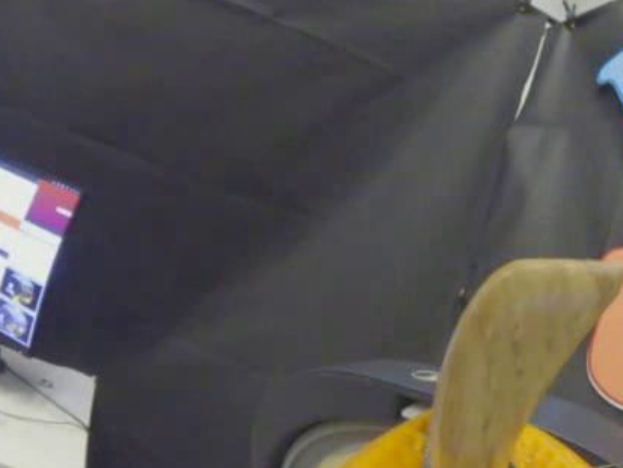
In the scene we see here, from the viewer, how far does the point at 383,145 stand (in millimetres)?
1099

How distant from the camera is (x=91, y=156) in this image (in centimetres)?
104.3

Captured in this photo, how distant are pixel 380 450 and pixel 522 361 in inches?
1.89

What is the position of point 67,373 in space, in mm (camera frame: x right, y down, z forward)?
(-576, 339, 976)

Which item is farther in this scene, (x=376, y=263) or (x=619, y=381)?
(x=376, y=263)

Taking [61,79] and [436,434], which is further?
[61,79]

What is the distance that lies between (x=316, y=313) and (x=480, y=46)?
2.939 ft

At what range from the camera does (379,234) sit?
1045 mm

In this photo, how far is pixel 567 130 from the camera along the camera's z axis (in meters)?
1.016

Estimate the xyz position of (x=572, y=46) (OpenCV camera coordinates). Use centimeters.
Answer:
(68.1, -59.9, 113.3)

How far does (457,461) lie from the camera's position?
0.091 m

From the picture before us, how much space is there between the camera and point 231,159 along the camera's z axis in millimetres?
1026

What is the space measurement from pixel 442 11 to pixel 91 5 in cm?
92.6

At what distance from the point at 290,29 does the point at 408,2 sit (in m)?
0.343

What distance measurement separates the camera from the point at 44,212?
40.00 inches

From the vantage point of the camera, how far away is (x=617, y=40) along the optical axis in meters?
0.966

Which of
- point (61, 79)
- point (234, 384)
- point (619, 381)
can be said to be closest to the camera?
point (619, 381)

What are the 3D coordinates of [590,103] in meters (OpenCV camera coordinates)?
(0.629, -0.353, 0.979)

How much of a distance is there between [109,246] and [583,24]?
1.371 meters

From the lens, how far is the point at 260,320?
962 mm

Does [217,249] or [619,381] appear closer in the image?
[619,381]

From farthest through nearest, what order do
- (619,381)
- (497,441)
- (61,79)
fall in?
1. (61,79)
2. (619,381)
3. (497,441)

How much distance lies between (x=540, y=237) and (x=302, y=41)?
29.05 inches
